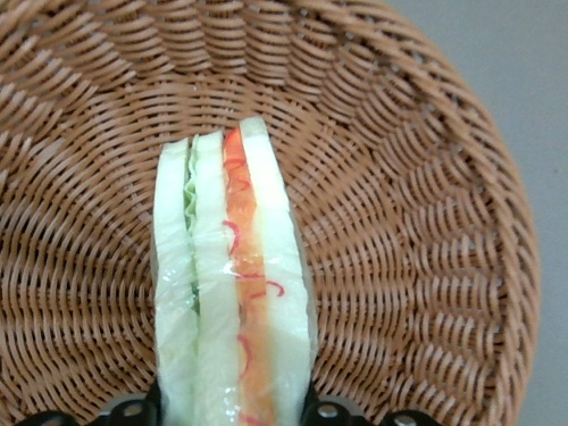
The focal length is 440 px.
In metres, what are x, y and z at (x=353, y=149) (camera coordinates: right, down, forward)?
(0.035, -0.032, 0.224)

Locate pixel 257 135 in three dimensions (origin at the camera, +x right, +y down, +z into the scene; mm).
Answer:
(-10, -29, 168)

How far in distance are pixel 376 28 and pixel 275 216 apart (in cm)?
9.0

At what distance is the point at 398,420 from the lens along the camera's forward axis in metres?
0.109

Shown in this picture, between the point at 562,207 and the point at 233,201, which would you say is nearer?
the point at 233,201

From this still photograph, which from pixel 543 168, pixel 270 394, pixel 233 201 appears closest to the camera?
pixel 270 394

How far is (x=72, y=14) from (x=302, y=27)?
0.092 metres

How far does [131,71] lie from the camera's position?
20.8 cm

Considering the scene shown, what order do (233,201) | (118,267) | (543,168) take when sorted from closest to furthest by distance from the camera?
(233,201) → (118,267) → (543,168)

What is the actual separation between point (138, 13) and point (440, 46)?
15.5 cm

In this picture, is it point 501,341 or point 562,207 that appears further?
point 562,207

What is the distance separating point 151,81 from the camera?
213 millimetres

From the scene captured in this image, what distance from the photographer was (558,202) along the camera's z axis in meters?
0.251

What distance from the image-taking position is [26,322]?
21.3 cm

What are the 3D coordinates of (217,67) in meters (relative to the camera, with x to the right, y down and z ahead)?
(-0.032, -0.069, 0.213)

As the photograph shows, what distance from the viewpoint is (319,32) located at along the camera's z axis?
0.186 metres

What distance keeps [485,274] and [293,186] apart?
9.7 cm

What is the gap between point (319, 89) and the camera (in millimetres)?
213

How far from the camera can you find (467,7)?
0.241m

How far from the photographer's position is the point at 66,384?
0.216m

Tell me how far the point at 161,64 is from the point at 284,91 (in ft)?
0.197

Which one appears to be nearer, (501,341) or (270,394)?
(270,394)
